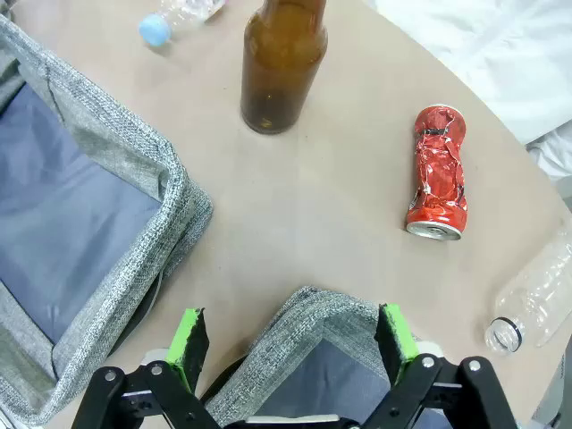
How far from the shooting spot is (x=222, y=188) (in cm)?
26.6

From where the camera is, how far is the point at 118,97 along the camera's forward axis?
0.863 ft

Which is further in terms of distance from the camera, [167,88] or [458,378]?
[167,88]

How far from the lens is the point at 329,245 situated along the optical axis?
27.3 centimetres

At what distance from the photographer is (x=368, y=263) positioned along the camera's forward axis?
27.6 centimetres

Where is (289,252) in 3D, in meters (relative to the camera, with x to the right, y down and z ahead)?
(0.002, 0.027, 0.266)

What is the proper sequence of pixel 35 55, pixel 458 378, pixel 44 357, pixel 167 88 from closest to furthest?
pixel 458 378 → pixel 35 55 → pixel 44 357 → pixel 167 88

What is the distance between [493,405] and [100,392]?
11.5cm

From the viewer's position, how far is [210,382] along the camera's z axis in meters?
0.239

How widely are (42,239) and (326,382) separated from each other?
10.89 inches

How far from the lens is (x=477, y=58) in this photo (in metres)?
0.336

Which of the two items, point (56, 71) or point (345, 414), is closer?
point (56, 71)

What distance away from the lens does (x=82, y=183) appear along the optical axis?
0.239 metres

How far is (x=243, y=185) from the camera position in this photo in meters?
0.269

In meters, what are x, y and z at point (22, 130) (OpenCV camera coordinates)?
(-0.266, -0.091, 0.234)

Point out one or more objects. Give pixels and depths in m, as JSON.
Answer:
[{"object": "crushed red can", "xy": [435, 174], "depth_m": 0.263}]

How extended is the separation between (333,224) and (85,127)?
21.3 centimetres

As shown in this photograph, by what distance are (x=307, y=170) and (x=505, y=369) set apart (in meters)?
0.324
